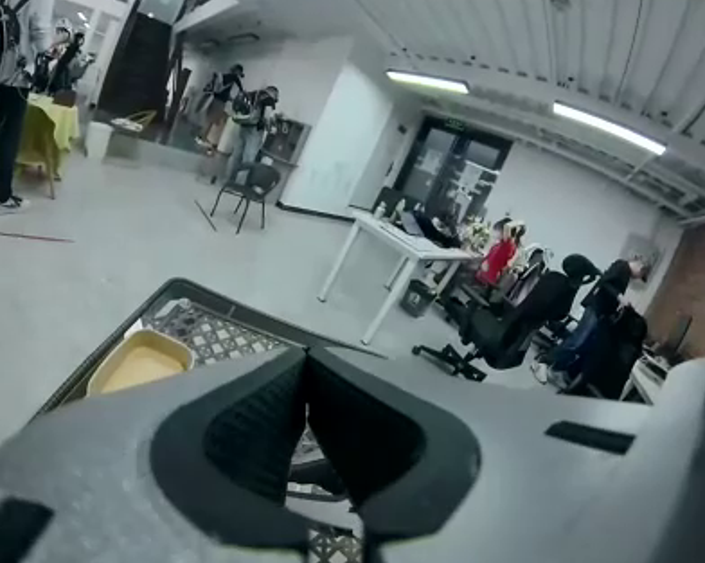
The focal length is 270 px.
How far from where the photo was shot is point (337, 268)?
6.798 feet

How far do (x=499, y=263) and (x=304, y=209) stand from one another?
2.77 metres

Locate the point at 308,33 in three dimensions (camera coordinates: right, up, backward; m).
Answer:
(-0.544, 3.797, -3.049)

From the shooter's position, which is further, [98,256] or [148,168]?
[148,168]

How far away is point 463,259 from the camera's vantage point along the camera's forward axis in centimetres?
242.0

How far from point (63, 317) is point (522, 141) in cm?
543.4

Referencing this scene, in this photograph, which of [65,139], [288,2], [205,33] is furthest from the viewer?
[205,33]

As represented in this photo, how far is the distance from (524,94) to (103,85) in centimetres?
650.5

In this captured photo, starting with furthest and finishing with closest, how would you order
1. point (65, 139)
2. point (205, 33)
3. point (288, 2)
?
point (205, 33)
point (288, 2)
point (65, 139)

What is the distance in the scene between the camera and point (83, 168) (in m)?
1.77

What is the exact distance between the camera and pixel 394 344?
2208 millimetres

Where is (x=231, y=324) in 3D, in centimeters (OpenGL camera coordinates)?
(-27.2, -10.8, -59.2)

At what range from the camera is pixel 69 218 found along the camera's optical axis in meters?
1.23

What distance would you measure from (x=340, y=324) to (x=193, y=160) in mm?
3174

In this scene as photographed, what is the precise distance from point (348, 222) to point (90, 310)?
4.26 metres

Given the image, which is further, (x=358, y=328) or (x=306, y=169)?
(x=306, y=169)

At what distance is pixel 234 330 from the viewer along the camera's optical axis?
0.59m

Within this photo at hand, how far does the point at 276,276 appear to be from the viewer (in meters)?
2.17

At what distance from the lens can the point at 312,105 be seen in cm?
328.4

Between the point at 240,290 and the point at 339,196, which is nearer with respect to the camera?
the point at 240,290

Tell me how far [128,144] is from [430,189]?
460.8cm

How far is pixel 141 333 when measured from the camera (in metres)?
0.38

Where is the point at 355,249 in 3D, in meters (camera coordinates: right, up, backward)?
(0.043, 0.442, -3.766)
